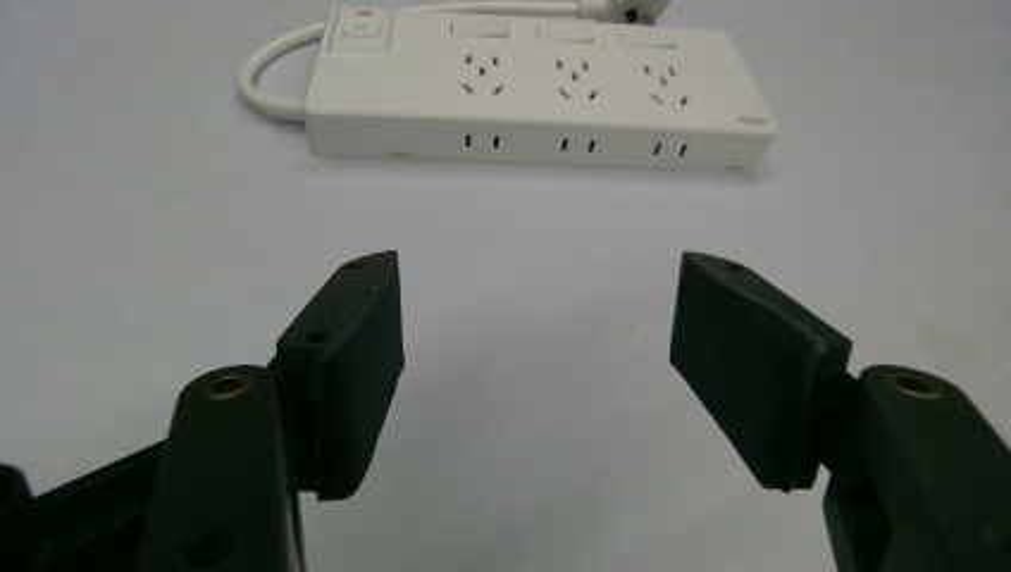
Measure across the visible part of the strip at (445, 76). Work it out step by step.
Real span ≈ 25.5 cm
Opposite edges: (242, 69), (757, 88)
Apparent span = √((757 - 242)² + (88 - 69)²) = 515 px
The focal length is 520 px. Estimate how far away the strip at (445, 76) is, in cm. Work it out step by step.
Distance = focal length · real span / apparent span = 520 · 25.5 / 515 = 25.7 cm
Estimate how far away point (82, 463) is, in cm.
15.6
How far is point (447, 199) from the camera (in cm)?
22.9
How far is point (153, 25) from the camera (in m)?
0.28
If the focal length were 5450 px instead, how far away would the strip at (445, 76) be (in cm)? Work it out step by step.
Distance = focal length · real span / apparent span = 5450 · 25.5 / 515 = 269.9 cm
